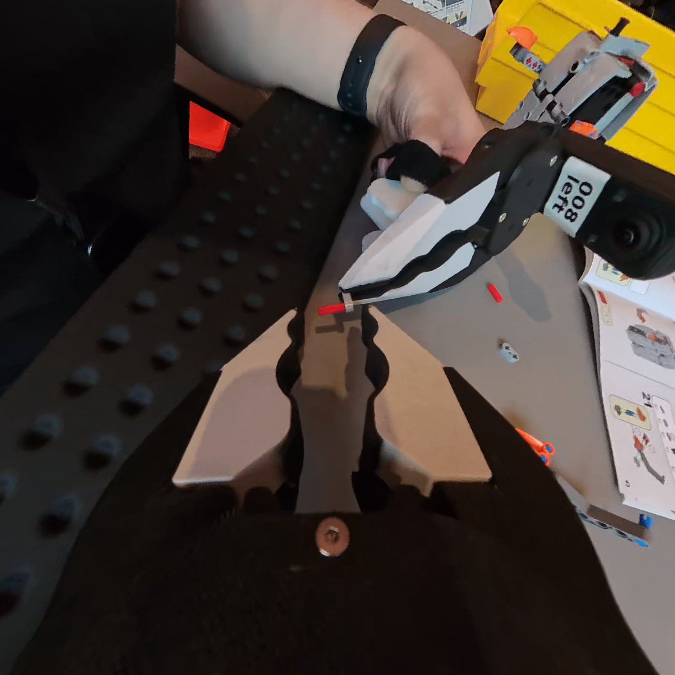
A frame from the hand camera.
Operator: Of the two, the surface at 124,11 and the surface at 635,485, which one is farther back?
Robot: Ranking the surface at 124,11 and the surface at 635,485 by depth, the farther comes out as the surface at 635,485.
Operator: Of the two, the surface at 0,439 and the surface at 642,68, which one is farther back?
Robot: Ranking the surface at 0,439 and the surface at 642,68 by depth, the farther comes out as the surface at 642,68.
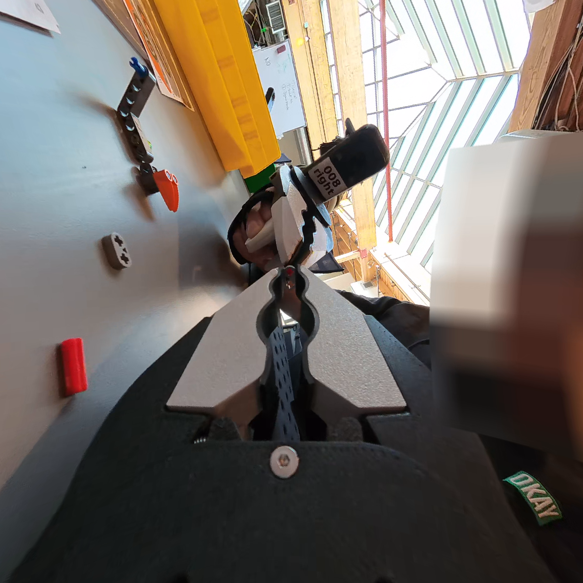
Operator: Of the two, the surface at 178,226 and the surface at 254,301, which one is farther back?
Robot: Ranking the surface at 178,226 and the surface at 254,301 by depth, the farther comes out as the surface at 178,226.
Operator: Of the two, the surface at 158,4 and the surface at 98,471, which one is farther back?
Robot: Ranking the surface at 158,4 and the surface at 98,471 by depth, the farther comes out as the surface at 158,4.
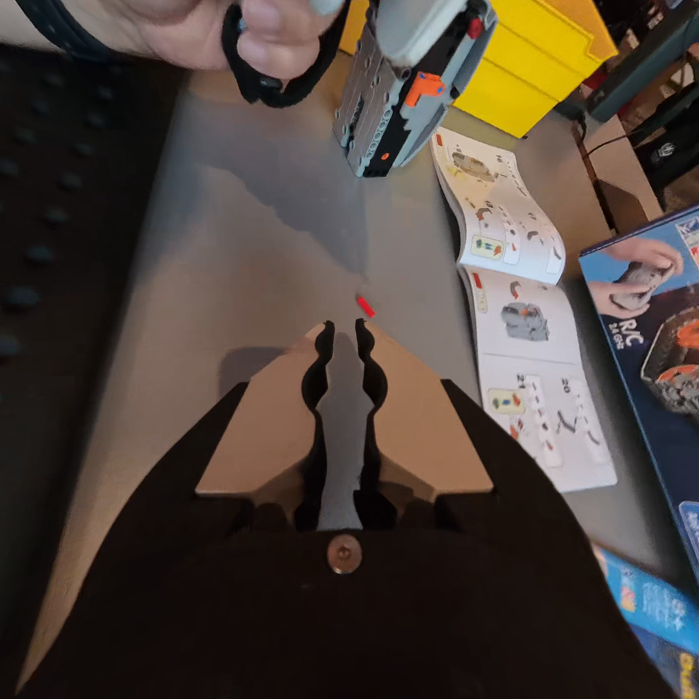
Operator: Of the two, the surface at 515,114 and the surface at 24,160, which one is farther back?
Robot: Ranking the surface at 515,114 and the surface at 24,160 by depth, the farther comes out as the surface at 515,114.
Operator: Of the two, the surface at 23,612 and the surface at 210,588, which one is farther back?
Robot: Ranking the surface at 23,612 and the surface at 210,588 by depth, the farther comes out as the surface at 23,612.
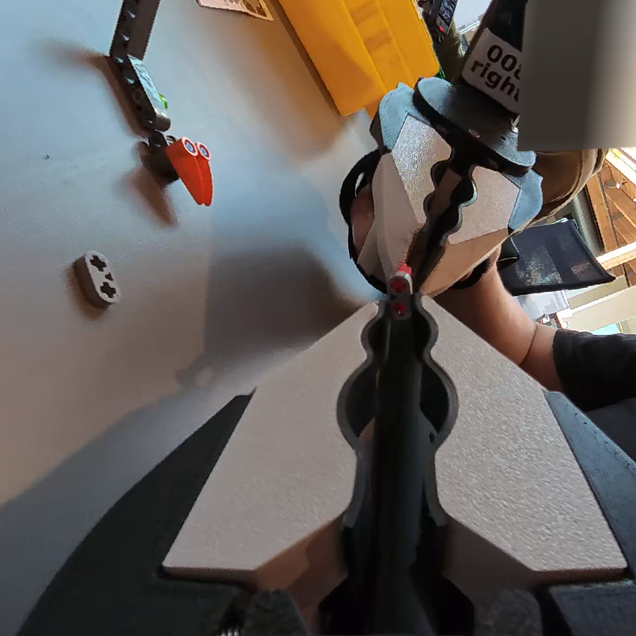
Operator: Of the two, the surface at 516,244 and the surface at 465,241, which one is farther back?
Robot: Ranking the surface at 516,244 and the surface at 465,241 by depth, the farther comes out as the surface at 516,244.
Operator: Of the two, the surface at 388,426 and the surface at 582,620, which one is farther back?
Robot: Ranking the surface at 388,426 and the surface at 582,620 by depth, the farther comes out as the surface at 388,426.
